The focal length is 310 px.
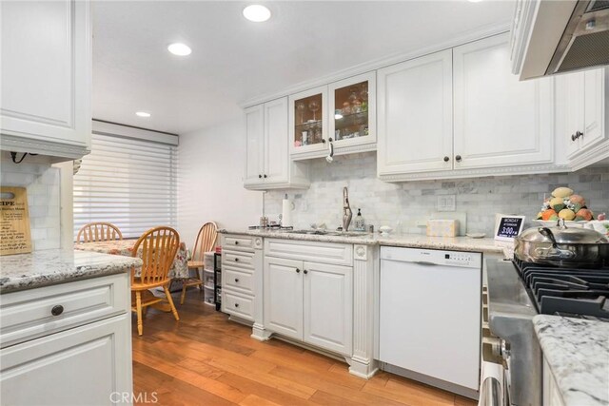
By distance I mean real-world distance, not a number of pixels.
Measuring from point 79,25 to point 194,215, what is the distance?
133 inches

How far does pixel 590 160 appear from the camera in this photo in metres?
1.42

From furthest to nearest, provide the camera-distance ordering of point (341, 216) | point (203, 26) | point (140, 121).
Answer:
point (140, 121) → point (341, 216) → point (203, 26)

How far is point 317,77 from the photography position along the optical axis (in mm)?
2668

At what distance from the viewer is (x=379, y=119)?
236 centimetres

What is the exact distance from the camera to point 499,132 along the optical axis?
1.91 m

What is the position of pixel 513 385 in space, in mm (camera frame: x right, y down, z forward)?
(396, 346, 587)

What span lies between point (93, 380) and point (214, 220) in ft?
10.4

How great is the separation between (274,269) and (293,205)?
89 cm

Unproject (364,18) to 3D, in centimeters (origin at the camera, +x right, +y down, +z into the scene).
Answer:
(36, -110, 185)

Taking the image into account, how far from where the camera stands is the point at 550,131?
1763mm

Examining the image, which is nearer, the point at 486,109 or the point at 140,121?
the point at 486,109

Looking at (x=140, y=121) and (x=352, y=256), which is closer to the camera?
(x=352, y=256)

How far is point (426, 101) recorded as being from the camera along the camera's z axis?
216cm

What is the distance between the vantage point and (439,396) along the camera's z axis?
73.9 inches

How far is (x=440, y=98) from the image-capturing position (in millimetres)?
2113

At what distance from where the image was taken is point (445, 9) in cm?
176

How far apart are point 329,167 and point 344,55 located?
1.06 m

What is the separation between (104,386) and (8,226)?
0.86 metres

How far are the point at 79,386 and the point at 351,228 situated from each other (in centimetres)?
213

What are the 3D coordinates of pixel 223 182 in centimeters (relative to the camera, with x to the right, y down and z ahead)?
(-110, -28, 418)

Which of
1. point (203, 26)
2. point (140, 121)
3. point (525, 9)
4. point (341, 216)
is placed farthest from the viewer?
point (140, 121)
